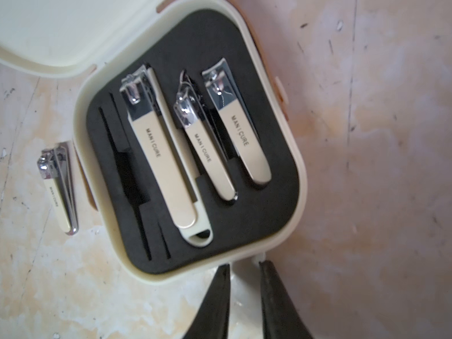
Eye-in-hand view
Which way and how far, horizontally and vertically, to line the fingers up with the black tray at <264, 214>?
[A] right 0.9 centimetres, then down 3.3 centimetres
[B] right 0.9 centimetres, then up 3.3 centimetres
B
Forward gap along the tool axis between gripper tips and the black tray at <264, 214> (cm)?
0.6 centimetres
